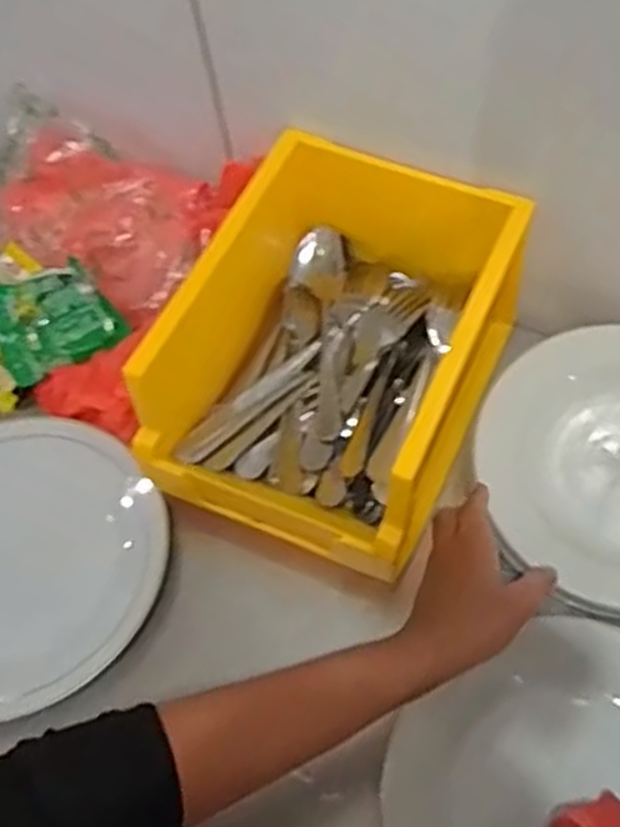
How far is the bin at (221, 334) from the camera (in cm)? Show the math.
Edges: (391, 161), (244, 524)
Real size ≈ 28.9 cm
Size in the image = √((391 − 244)² + (524 − 161)²) = 392 px
Focal length ≈ 900 px
Distance from the camera = focal length × real size ÷ size in the image = 900 × 28.9 ÷ 392 = 66.4 cm
